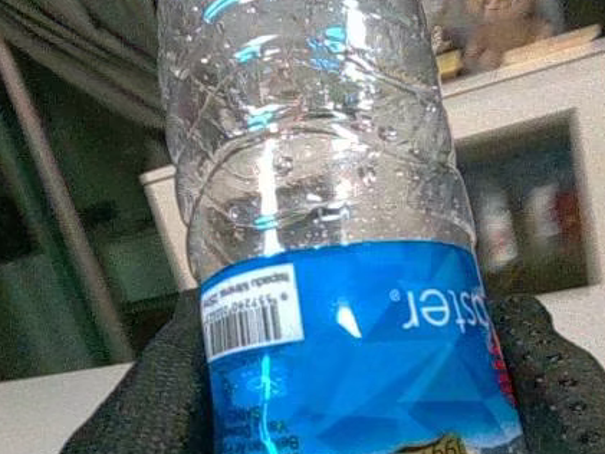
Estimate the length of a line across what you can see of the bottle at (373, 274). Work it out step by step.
Physical size ≈ 3.8 cm
Edge pixels: (201, 289), (476, 266)
Size in pixels = √((476 - 201)² + (289 - 266)²) = 276 px
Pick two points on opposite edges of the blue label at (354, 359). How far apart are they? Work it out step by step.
Physical size ≈ 3.8 cm
Edge pixels: (209, 374), (497, 345)
Size in pixels = √((497 - 209)² + (374 - 345)²) = 289 px
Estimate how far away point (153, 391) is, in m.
0.07
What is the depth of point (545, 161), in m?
0.83
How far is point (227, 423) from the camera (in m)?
0.07
